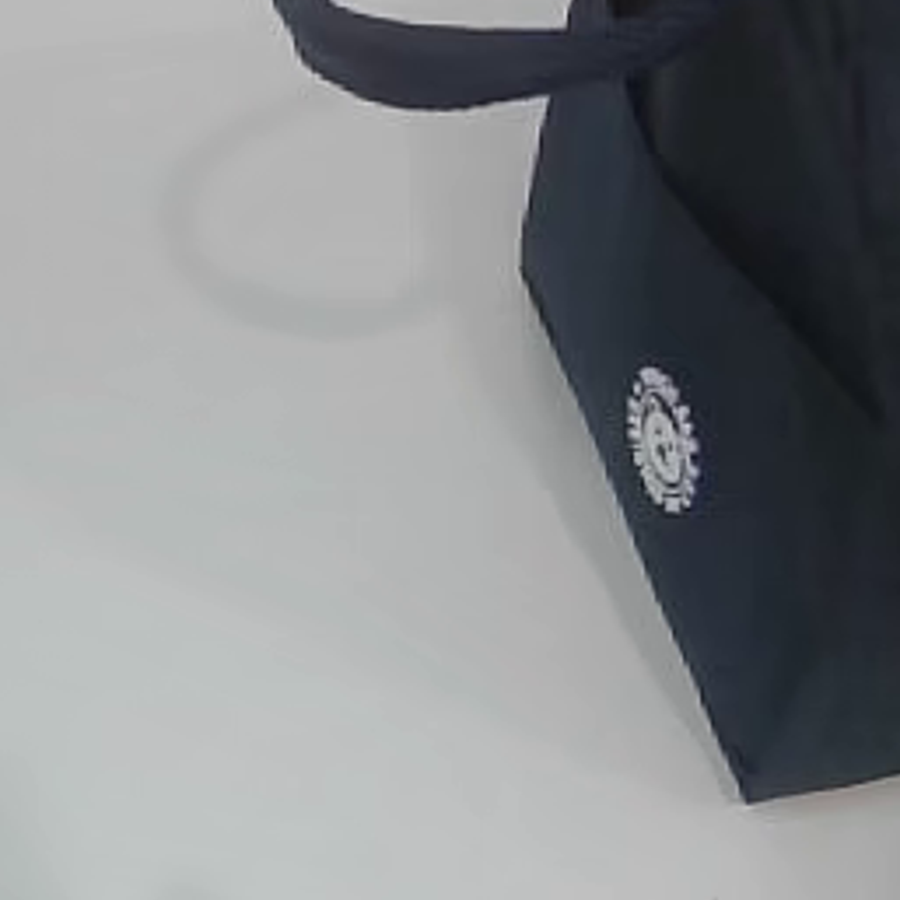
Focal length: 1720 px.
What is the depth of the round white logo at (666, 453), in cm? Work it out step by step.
Real size: about 3.4 cm
Opposite edges: (642, 369), (683, 510)
Apparent size = sqrt((683 - 642)^2 + (510 - 369)^2) = 147 px
Distance = focal length * real size / apparent size = 1720 * 3.4 / 147 = 39.8 cm
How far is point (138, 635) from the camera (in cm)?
44.3
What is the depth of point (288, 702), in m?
0.430
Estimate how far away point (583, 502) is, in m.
0.470
